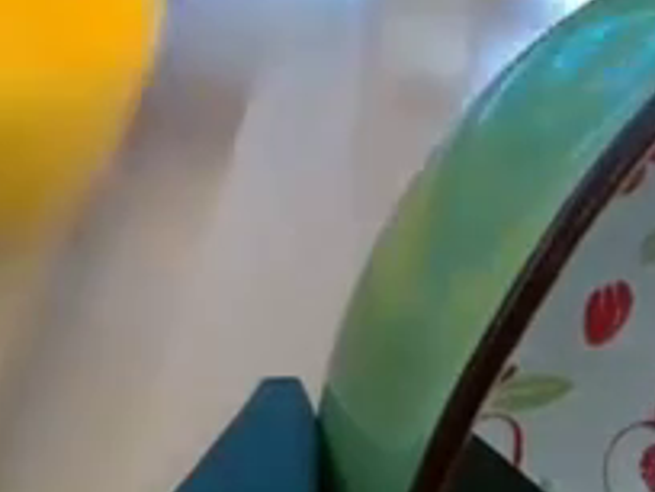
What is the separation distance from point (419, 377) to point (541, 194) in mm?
16

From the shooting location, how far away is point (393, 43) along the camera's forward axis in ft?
1.783

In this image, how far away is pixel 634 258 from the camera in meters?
0.134

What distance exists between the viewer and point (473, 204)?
3.45 inches

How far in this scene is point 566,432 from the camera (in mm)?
136

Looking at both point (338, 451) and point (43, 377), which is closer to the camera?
point (338, 451)

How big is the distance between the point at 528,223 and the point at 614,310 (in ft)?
0.204

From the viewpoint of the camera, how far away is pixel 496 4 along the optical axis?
59.3cm

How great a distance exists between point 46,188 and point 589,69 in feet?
0.891

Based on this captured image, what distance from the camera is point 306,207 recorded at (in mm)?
436

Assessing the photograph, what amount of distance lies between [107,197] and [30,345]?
0.082m

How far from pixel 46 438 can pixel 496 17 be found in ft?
1.207

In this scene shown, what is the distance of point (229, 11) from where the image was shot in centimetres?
52.9

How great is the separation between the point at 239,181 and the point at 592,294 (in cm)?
31.3

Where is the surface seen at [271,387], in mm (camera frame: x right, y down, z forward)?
(-6, 14, 102)

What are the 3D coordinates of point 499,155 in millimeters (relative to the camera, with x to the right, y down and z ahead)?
(14, -8, 89)

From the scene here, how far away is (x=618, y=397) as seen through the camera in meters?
0.140

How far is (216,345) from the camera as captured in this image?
0.369 metres

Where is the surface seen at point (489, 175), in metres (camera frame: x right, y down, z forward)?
(0.013, -0.006, 0.088)
